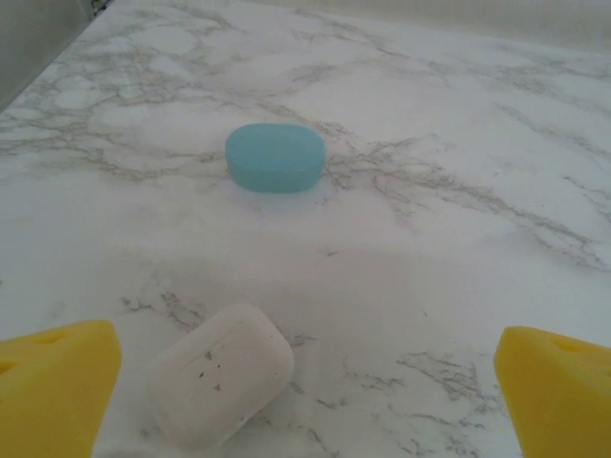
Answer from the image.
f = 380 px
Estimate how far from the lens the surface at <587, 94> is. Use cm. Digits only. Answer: 32.1
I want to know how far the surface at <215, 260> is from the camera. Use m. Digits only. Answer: 0.204
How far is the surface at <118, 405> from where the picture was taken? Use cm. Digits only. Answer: 16.0
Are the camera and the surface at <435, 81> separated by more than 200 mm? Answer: Yes
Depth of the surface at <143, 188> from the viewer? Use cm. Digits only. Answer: 22.9
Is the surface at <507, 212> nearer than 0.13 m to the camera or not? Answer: No
